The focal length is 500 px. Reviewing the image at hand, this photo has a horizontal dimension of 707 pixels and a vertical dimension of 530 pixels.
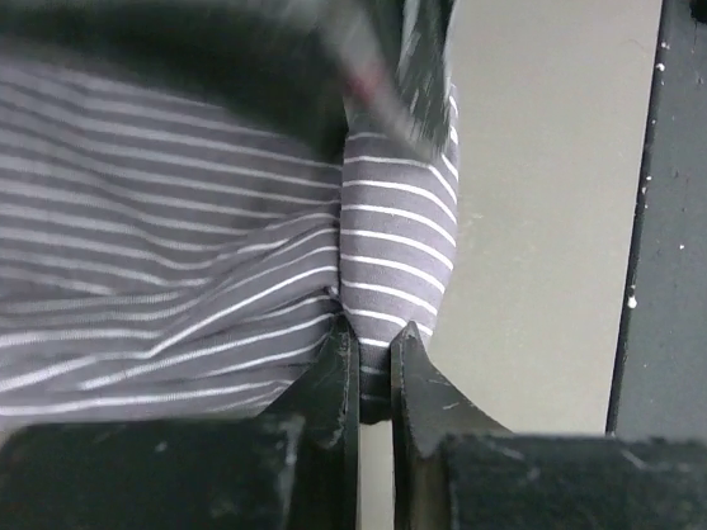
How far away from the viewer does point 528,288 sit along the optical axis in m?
0.18

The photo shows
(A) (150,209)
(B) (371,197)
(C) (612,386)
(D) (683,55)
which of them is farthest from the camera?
(D) (683,55)

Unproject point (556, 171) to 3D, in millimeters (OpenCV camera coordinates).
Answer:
(79, -36, 189)

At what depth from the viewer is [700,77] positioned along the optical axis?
205mm

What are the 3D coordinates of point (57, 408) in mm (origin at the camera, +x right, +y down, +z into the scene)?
(-85, 42, 146)

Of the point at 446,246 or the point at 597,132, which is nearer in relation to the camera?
the point at 446,246

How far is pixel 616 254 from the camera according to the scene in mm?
190

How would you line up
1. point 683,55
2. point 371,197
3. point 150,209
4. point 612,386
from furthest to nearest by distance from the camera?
point 683,55
point 612,386
point 150,209
point 371,197

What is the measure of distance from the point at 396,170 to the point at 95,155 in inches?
3.84

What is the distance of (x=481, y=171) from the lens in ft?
0.60

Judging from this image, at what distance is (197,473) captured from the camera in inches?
1.28

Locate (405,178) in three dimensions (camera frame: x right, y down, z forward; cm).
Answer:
(1.4, -2.3, 13.1)

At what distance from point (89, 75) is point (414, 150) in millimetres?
112

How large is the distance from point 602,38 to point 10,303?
235 mm

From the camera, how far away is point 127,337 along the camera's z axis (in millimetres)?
148

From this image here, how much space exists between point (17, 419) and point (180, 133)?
0.10 meters

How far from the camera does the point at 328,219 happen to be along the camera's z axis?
0.503 feet

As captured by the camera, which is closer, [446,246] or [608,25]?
[446,246]

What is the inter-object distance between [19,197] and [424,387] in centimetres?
13.7

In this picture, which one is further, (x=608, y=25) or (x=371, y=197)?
(x=608, y=25)

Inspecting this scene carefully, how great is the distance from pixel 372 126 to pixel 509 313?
3.54 inches

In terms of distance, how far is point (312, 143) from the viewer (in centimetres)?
16.3

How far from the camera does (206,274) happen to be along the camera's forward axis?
0.15 metres
